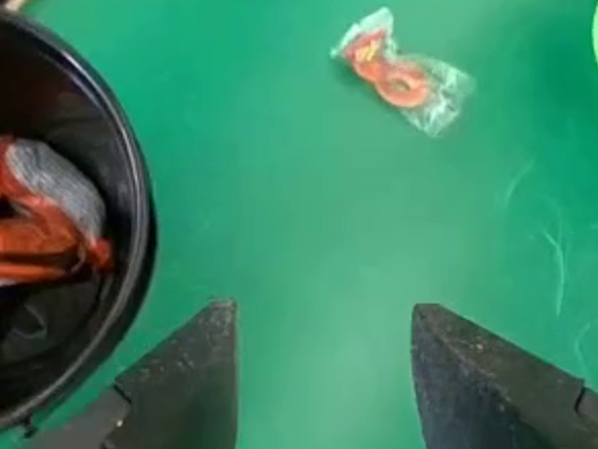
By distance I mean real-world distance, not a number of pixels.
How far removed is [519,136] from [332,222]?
120 millimetres

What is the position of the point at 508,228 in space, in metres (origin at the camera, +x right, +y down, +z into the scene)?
(0.112, 0.002, 0.363)

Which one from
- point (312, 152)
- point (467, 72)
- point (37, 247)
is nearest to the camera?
point (37, 247)

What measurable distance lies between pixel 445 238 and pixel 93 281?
18.1cm

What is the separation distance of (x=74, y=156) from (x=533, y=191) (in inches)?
9.53

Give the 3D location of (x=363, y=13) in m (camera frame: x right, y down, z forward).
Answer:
(0.036, -0.118, 0.371)

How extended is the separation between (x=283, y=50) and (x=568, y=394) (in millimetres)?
307

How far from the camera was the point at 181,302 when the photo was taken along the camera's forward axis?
0.32m

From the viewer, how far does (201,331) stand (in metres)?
0.09

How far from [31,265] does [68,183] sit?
0.145 feet

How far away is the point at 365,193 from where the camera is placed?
35.1 cm

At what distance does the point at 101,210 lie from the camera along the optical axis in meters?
0.29

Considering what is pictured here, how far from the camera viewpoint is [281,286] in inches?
13.10

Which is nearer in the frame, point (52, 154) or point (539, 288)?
point (52, 154)

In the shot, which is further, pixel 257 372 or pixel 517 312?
pixel 517 312

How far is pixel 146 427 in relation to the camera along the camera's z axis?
0.07 m

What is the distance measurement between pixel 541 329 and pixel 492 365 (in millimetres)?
294

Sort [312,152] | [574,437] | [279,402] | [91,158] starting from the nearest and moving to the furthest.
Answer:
[574,437], [91,158], [279,402], [312,152]

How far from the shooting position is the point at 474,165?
0.37 meters

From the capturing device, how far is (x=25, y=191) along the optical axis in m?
0.29

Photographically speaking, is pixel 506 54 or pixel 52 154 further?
pixel 506 54

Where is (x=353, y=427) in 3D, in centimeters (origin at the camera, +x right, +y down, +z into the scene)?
(2.6, 9.9, 32.6)

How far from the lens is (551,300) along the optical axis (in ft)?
1.18
